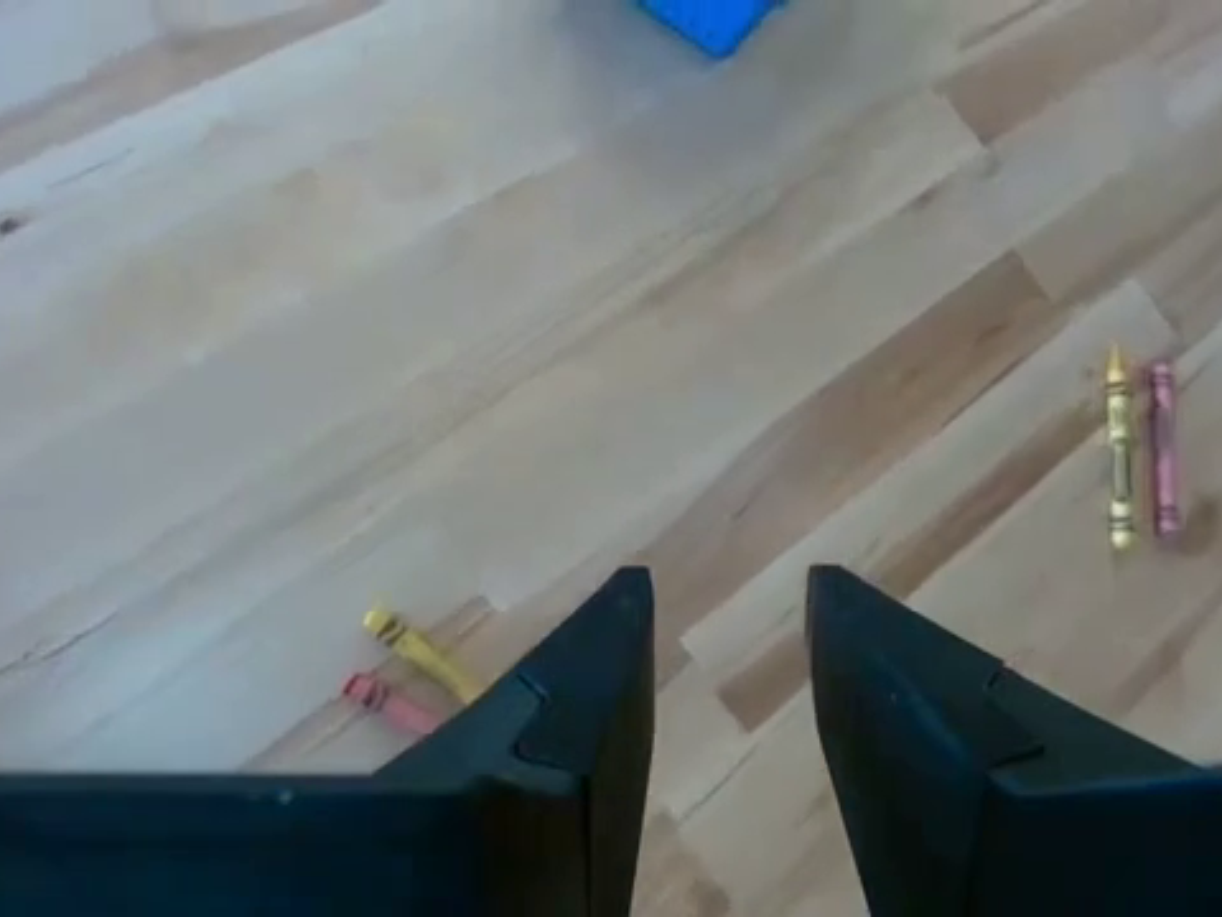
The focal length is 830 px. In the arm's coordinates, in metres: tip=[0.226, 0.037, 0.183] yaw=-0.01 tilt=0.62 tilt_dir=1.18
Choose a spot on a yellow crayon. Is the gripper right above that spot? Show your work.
Yellow crayon: pixel (393, 632)
Where the gripper would land: (555, 637)
Offset right in the picture ≈ -0.055 m
Offset up in the picture ≈ 0.000 m
Picture right, in the arm's axes = (cos(yaw), sin(yaw)) = (cos(-0.01), sin(-0.01)) = (1.000, -0.010)
Picture up, in the arm's axes = (-sin(yaw), cos(yaw)) = (0.010, 1.000)
Move = offset right * picture right + offset up * picture up = -0.055 * (1.000, -0.010) + 0.000 * (0.010, 1.000) = (-0.055, 0.001) m
Goal = tip + move = (0.226, 0.037) + (-0.055, 0.001) = (0.171, 0.038) m
Distance to move = sqrt((-0.055)^2 + 0.001^2) = 0.055 m
Lined up (within 0.02 m)? 0.055 >= 0.02, so no
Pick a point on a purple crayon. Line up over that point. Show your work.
Purple crayon: pixel (1162, 390)
Where the gripper would land: (555, 637)
Offset right in the picture ≈ 0.277 m
Offset up in the picture ≈ 0.110 m
Picture right, in the arm's axes = (cos(yaw), sin(yaw)) = (cos(-0.01), sin(-0.01)) = (1.000, -0.010)
Picture up, in the arm's axes = (-sin(yaw), cos(yaw)) = (0.010, 1.000)
Move = offset right * picture right + offset up * picture up = 0.277 * (1.000, -0.010) + 0.110 * (0.010, 1.000) = (0.278, 0.107) m
Goal = tip + move = (0.226, 0.037) + (0.278, 0.107) = (0.504, 0.144) m
Distance to move = sqrt(0.278^2 + 0.107^2) = 0.298 m
Lined up before moving (within 0.02 m)? 0.298 >= 0.02, so no
